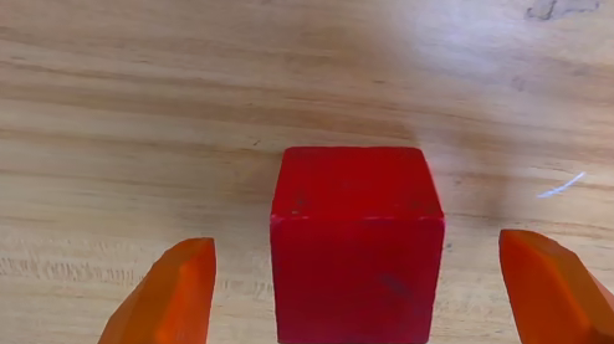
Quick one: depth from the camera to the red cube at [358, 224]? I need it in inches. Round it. Looks like 4 inches.
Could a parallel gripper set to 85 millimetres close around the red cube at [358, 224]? yes
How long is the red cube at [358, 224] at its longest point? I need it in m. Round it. That's around 0.05 metres.
